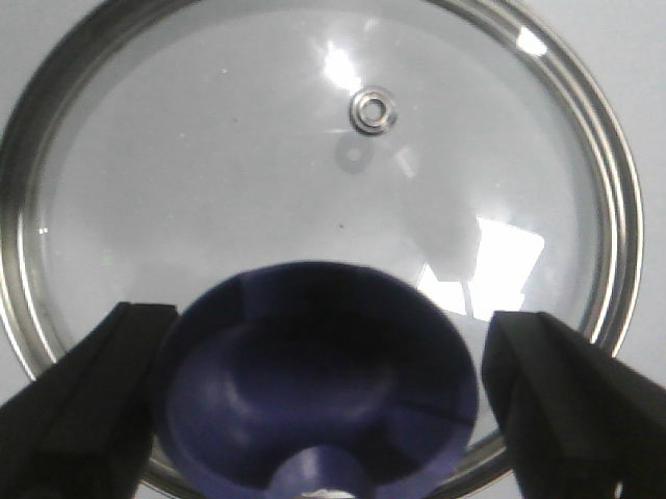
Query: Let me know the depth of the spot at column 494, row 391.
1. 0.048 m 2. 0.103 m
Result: 2
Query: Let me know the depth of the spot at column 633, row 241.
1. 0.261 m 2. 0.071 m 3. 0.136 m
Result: 3
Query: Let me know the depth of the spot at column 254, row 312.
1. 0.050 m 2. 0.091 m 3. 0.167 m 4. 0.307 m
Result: 2
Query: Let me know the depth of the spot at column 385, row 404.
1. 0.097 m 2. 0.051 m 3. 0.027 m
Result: 1
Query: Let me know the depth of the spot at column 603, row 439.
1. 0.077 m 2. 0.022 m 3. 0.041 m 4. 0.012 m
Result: 1
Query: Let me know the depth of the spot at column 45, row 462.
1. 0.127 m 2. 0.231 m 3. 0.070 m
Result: 3
